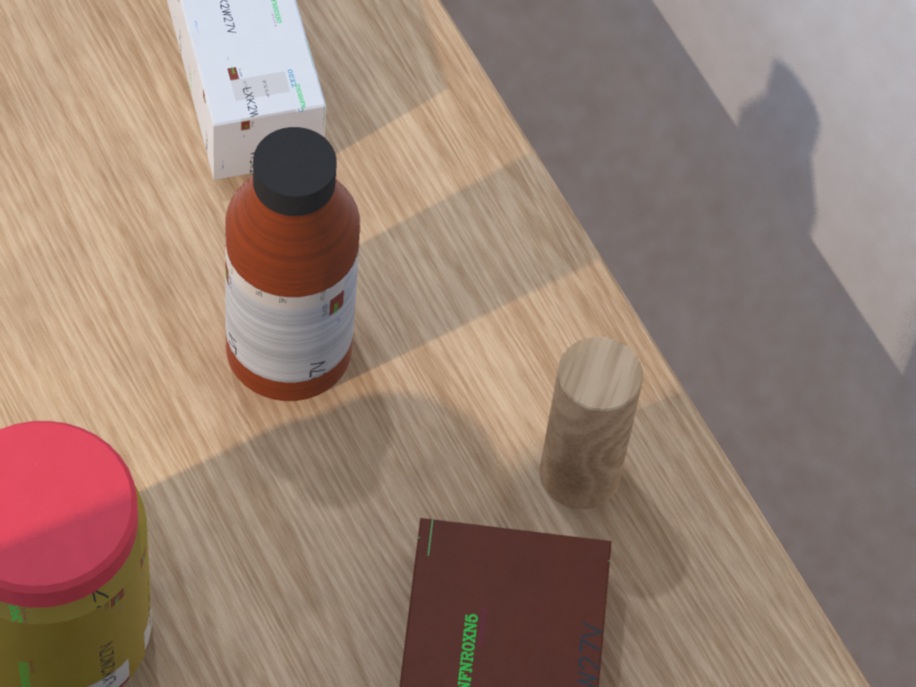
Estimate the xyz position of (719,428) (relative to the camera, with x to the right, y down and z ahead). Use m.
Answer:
(0.130, 0.042, 1.541)

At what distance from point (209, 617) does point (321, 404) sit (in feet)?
0.332

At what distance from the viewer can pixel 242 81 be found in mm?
1237

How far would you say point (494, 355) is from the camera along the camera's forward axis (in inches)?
48.29

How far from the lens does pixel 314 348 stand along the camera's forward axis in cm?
117.9

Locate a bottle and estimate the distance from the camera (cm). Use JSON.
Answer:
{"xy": [291, 269], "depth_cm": 113.0}

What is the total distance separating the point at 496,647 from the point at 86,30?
1.105ft

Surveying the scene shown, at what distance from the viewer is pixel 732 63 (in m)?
1.357

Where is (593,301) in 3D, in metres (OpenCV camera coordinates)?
(0.054, -0.017, 1.242)

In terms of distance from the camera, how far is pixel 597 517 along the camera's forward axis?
3.914ft

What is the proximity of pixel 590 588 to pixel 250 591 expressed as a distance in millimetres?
129

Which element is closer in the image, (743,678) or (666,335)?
(743,678)

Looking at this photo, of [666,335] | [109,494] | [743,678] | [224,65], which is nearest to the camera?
[109,494]

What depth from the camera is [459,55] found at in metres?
1.299

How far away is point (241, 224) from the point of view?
3.710 feet

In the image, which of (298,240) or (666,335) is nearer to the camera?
(298,240)

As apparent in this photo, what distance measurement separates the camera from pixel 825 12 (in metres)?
1.253
